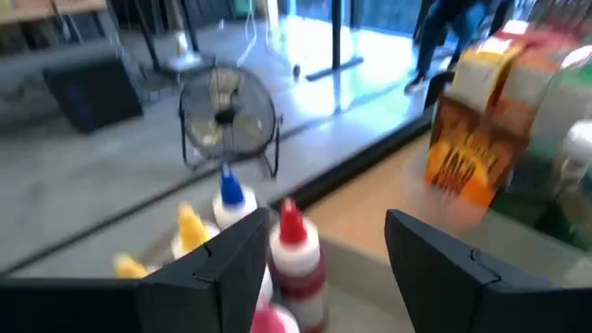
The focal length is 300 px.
What 3D move, in the hand's own frame, puts the fingertips on the red-capped bottle @ x=299, y=269? (in centimetres) A rough figure will do. Positive means right and down and forward. Answer: [-1, 5, 3]
